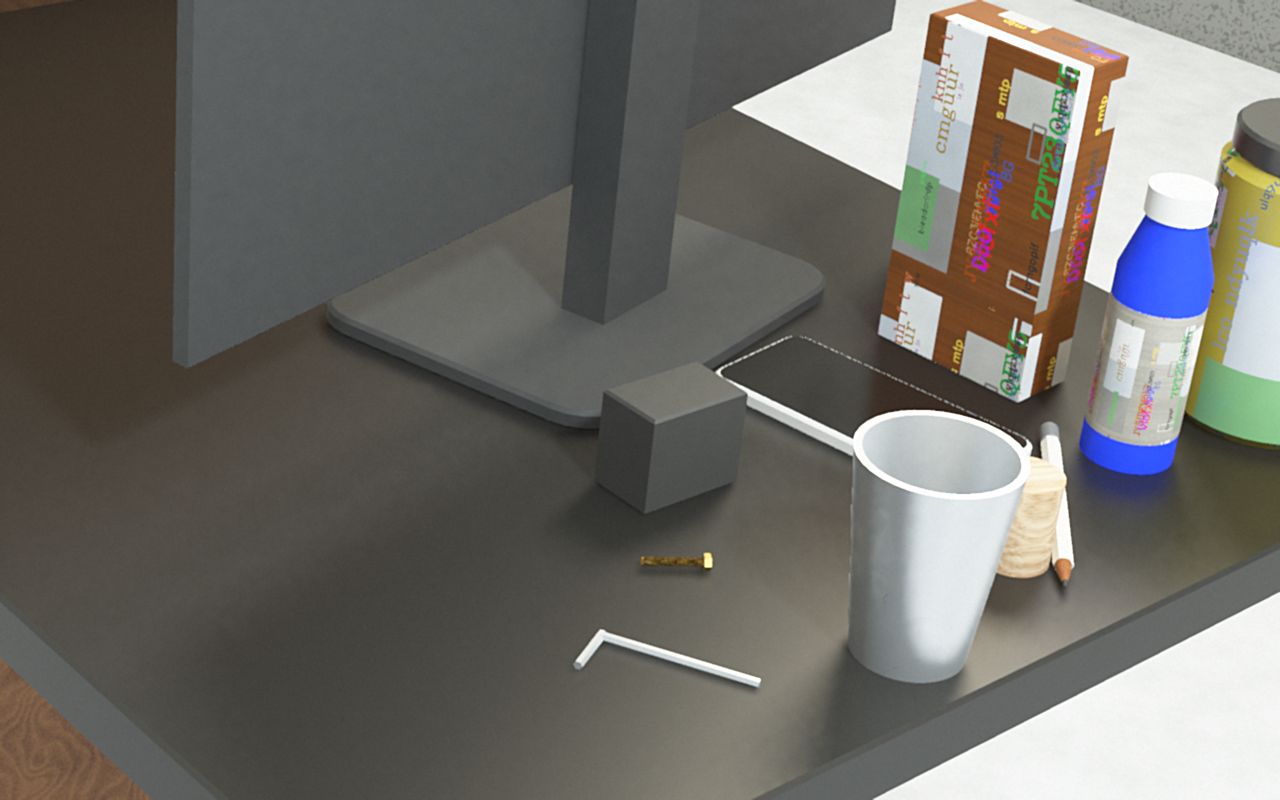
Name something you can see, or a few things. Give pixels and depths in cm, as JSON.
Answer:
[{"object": "bolt", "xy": [679, 561], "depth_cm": 103.3}, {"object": "block", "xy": [670, 437], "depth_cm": 105.9}]

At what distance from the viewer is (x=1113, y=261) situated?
3.066 metres

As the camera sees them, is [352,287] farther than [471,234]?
No

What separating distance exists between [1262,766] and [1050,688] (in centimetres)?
121.5

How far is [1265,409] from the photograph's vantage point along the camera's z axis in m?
1.165

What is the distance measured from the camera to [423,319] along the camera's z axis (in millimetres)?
1190

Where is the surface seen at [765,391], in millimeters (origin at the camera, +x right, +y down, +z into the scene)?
(58, -4, 1164)

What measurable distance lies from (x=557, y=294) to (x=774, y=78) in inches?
7.36

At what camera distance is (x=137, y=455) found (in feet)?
3.519

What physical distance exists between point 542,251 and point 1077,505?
312 mm

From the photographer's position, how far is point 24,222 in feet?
4.144

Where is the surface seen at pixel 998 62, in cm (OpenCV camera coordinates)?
(16.3, -15.4, 114.8)

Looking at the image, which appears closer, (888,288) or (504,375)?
(504,375)

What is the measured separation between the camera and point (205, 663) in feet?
3.094

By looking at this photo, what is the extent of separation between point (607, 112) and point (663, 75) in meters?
0.034

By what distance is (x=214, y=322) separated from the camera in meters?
0.994

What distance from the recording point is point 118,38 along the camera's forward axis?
4.915 ft

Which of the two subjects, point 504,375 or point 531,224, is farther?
point 531,224
